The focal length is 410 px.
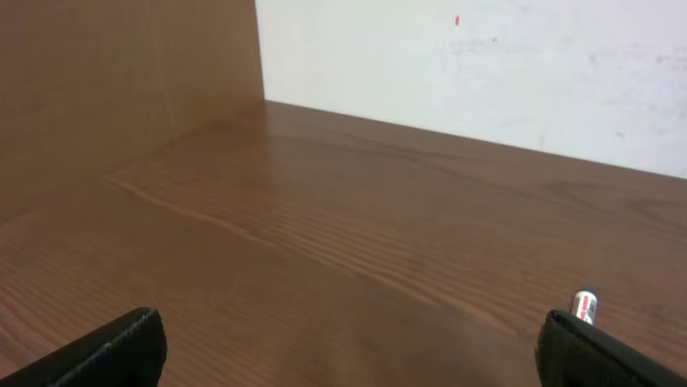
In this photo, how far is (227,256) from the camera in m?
0.390

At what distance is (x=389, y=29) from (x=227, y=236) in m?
0.396

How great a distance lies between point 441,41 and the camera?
1.901ft

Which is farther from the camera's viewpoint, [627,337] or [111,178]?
[111,178]

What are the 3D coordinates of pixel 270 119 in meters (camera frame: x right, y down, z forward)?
(-0.124, -0.127, 0.699)

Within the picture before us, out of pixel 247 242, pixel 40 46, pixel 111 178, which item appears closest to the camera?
pixel 247 242

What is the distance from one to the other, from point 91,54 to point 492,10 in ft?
1.683

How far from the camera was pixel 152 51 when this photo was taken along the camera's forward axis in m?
0.567

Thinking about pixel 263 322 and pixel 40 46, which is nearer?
pixel 263 322

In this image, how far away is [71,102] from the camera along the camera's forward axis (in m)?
0.492

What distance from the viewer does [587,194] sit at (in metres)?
0.475

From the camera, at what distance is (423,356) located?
29.2 cm

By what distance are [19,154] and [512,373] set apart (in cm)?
54.0

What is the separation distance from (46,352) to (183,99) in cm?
42.4

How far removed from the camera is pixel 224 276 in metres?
0.366

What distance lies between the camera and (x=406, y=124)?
0.667 metres

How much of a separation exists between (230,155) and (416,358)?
396mm

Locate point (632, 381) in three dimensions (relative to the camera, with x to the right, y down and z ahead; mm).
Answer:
(47, 30, 65)

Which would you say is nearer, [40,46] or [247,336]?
[247,336]

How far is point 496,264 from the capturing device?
1.226ft

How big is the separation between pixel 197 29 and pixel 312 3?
7.31 inches

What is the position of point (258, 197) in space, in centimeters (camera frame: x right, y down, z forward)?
(-10.0, 0.4, 48.2)

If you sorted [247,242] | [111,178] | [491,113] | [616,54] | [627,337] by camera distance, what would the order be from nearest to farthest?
[627,337] < [247,242] < [616,54] < [111,178] < [491,113]
